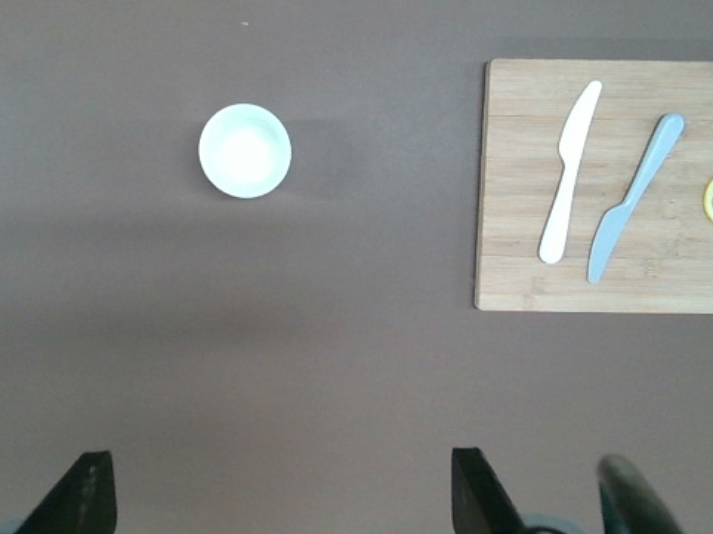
Say the depth of the wooden cutting board @ column 509, row 188. I need it in centimetres. Format: JSON -> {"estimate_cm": 54.7}
Identify whichever of the spot at pixel column 144, row 445 and the spot at pixel column 278, row 164 lies farther from the camera. Format: JSON -> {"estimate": "spot at pixel column 144, row 445"}
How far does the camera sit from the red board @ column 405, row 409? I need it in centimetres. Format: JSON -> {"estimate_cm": null}
